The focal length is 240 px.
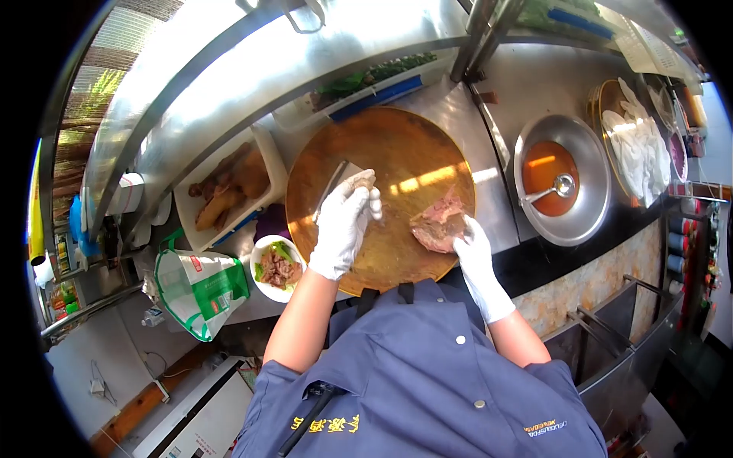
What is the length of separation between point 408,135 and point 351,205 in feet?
0.923

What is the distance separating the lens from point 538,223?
1.650 feet

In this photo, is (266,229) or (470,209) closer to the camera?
(470,209)

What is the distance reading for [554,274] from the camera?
55.16 inches

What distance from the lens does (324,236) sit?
346mm

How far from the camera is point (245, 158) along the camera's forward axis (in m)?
0.590

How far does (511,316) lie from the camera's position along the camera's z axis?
0.379 m

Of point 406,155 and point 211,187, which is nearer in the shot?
point 406,155

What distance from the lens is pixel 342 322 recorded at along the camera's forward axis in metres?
0.555

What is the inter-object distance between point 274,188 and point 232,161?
24.1 cm

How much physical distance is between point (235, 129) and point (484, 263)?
0.585m

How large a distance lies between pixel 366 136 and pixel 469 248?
0.344m

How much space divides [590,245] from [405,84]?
172.3 centimetres

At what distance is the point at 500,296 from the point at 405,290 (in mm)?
190

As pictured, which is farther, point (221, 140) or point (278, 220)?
point (278, 220)

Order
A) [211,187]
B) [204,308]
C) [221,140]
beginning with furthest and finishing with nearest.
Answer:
[211,187], [204,308], [221,140]

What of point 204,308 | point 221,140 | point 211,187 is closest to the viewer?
point 221,140

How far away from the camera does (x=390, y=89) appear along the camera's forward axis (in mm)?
459

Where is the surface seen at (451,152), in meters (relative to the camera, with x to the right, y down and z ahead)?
(0.152, -0.204, 0.510)

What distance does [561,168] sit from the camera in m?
0.567

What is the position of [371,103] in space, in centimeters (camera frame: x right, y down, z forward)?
(-3.6, -31.8, 48.5)

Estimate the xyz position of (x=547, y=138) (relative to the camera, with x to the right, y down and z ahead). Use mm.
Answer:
(452, -285, 503)

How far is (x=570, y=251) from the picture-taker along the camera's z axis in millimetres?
1328
